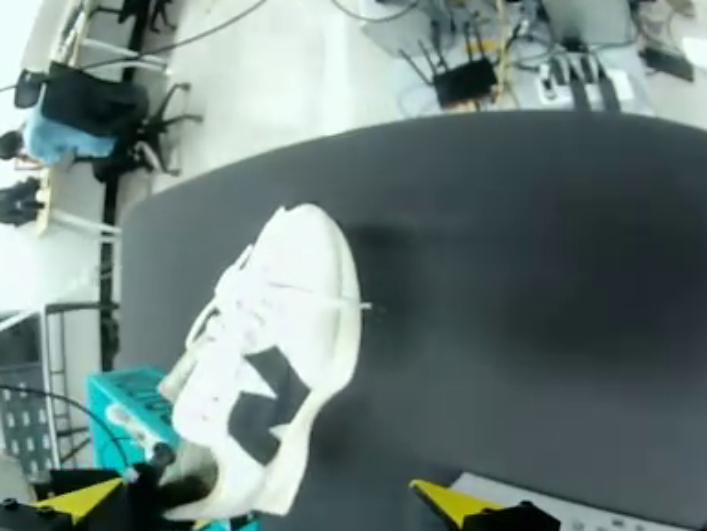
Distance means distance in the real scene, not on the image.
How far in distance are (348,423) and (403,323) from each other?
0.467ft

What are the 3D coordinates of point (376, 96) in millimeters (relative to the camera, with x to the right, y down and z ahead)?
(109, -633, 1349)

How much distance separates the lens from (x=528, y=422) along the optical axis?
31.3cm

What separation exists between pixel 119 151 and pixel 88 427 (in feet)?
7.69

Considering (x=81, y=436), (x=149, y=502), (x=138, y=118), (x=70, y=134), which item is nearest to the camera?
(x=149, y=502)

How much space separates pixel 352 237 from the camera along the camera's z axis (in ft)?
1.48

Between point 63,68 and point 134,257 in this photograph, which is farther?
point 63,68

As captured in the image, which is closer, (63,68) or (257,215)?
(257,215)

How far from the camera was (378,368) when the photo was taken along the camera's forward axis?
41.7 cm

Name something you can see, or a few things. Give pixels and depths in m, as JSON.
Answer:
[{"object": "shoe", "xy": [261, 352], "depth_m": 0.282}, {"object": "teal box", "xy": [143, 414], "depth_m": 0.475}]

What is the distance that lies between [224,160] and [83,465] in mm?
2915

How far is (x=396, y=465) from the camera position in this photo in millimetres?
387

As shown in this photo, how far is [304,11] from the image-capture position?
5.248 ft

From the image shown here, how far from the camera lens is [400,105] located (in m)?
1.20

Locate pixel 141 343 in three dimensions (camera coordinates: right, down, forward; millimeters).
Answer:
(-490, 171, 791)

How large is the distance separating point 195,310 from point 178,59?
2533 millimetres

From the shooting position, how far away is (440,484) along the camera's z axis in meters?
0.35

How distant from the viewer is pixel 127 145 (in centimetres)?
207.7
